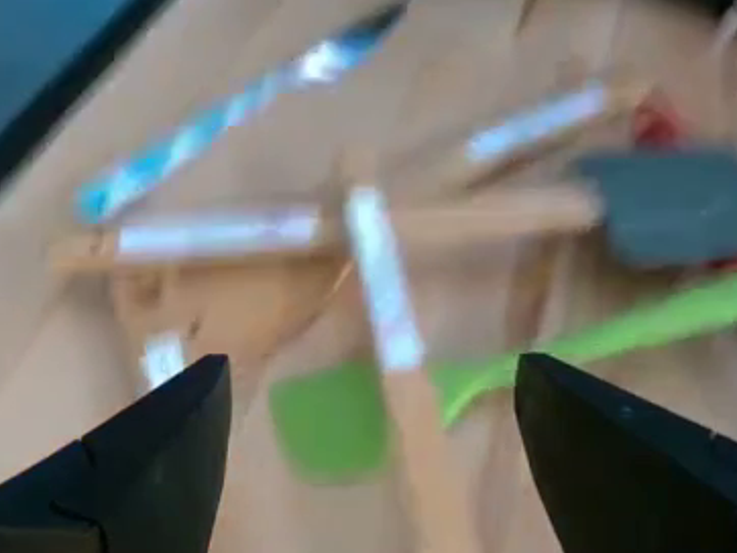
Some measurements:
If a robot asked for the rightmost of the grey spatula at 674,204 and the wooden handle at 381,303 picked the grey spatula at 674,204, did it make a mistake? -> no
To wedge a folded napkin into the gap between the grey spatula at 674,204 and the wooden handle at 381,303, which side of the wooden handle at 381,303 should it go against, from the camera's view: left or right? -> right
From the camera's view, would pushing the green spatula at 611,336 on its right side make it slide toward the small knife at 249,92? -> yes
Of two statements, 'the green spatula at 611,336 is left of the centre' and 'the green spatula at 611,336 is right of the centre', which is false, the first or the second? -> the first
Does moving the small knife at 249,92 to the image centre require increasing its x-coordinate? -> yes
